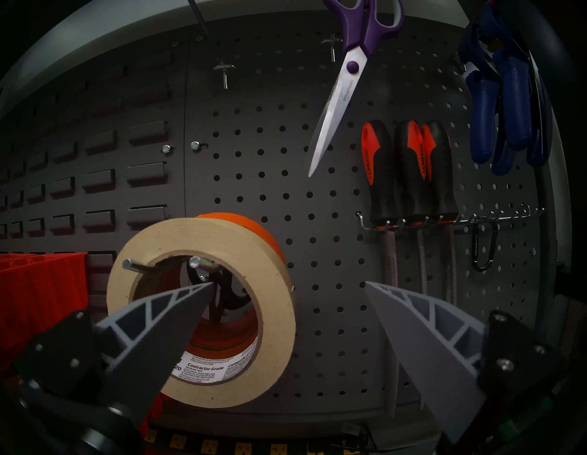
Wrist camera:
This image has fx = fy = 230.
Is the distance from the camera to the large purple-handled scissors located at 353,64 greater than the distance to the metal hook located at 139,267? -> Yes.
